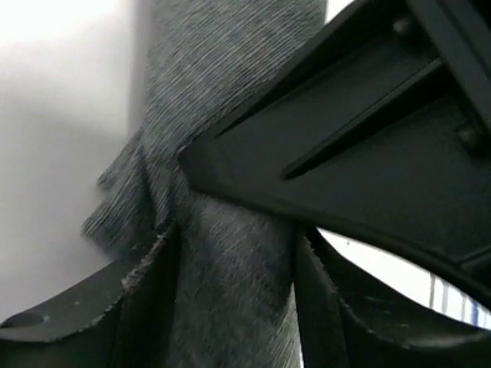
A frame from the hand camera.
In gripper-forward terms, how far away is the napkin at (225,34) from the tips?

The along-axis distance from the fingertips to the napkin at (225,34) works out to 4.1 cm.

